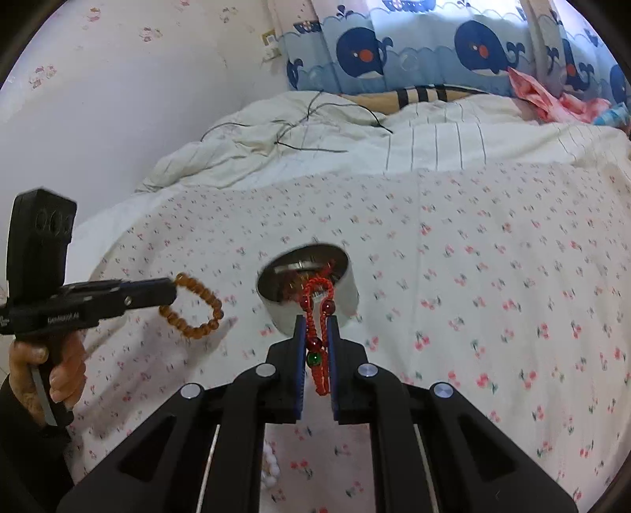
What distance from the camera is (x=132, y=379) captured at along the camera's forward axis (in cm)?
23.4

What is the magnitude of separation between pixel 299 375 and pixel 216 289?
10.66 inches

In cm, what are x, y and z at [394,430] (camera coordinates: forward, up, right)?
(5.1, -4.3, 2.1)

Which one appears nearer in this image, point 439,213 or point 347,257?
point 347,257

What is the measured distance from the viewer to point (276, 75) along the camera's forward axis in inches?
32.75

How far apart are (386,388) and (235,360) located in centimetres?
19.2

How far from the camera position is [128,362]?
0.852 ft

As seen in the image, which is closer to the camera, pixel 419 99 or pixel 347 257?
pixel 347 257

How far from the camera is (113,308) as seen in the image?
123mm

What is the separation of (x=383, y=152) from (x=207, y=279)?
0.444m

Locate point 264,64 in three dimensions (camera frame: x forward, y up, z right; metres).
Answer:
(0.798, 0.905, -0.234)

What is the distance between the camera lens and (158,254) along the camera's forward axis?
442 millimetres

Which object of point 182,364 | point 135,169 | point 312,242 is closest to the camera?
point 182,364

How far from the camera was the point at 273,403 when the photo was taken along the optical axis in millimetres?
66

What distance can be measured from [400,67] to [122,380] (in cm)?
114.9

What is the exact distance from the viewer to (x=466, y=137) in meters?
0.404

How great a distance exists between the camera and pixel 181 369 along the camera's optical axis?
234mm

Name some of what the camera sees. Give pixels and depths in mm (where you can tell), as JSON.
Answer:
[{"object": "bedsheet", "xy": [473, 257], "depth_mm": 223}, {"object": "red cord bracelet", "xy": [318, 339]}]
